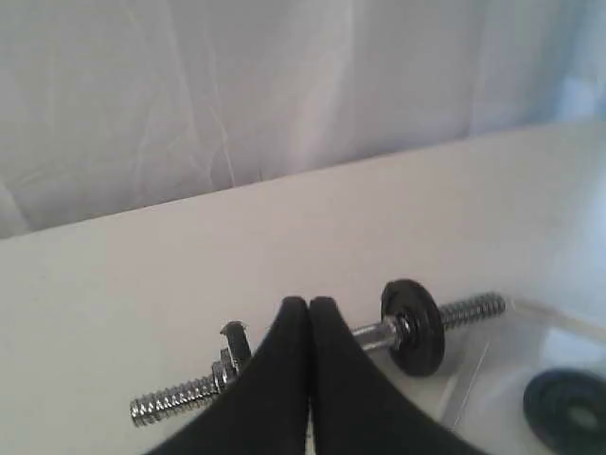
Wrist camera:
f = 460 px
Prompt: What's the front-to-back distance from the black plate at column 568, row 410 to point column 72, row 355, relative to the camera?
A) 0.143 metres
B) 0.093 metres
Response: B)

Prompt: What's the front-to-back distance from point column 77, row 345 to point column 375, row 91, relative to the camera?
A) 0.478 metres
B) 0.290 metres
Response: B)

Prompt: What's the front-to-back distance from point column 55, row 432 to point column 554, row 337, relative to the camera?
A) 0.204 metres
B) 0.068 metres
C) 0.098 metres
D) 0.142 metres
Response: B)

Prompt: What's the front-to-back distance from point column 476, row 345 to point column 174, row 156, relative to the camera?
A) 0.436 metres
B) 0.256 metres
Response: B)

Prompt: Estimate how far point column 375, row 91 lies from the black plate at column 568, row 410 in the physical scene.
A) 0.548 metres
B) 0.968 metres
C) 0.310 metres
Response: A)

